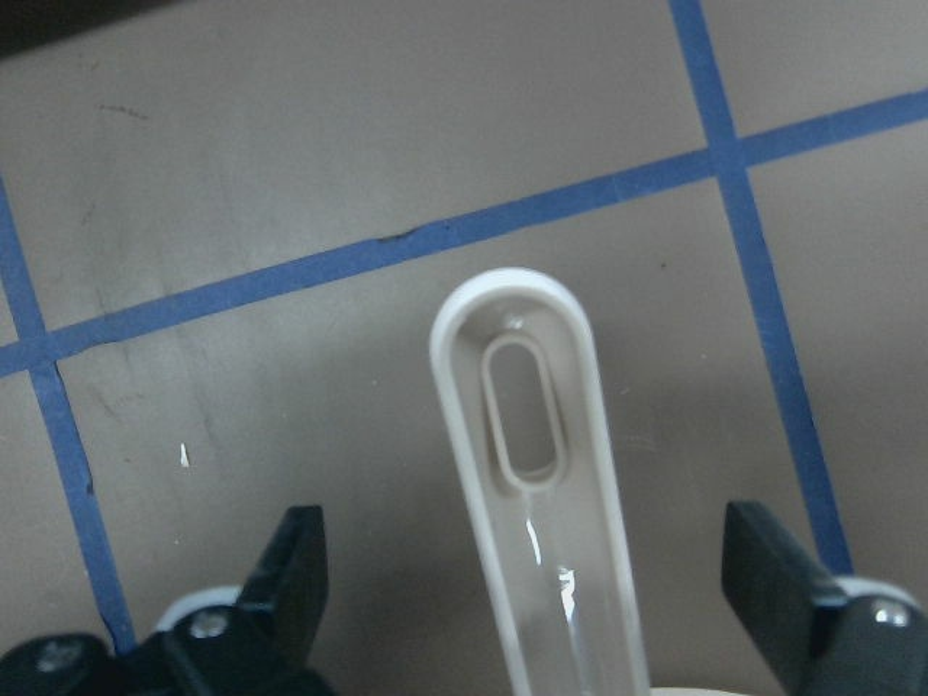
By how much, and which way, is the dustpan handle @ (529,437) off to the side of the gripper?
0.2 inches to the right
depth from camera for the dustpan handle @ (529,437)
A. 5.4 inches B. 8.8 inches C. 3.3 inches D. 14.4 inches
B
